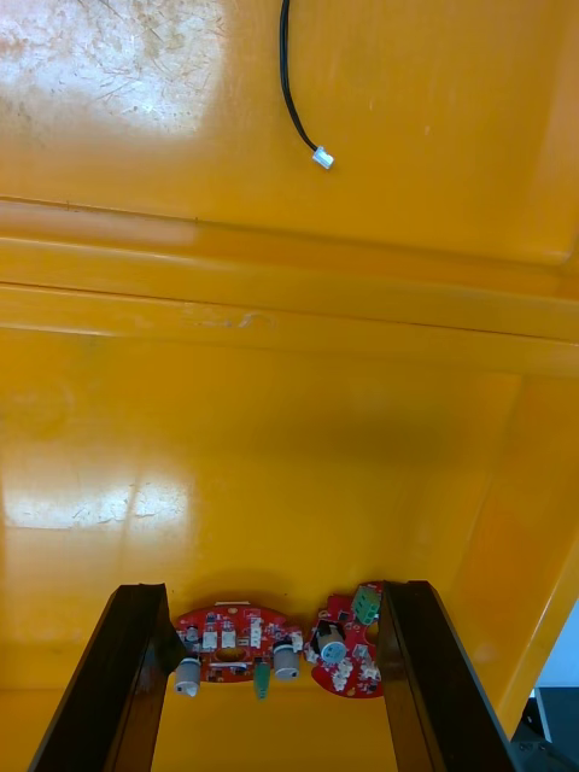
**Question:** To shift a digital zoom from framing the silver cylindrical component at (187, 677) to framing the green connector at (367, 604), which horizontal direction must the view pan in the image, right or left?
a) left
b) right
**Answer:** b

**Question:** If a visual-servo error is the silver cylindrical component's pixel position minus the green connector's, does the x part of that error point left or right?
a) left
b) right
**Answer:** a

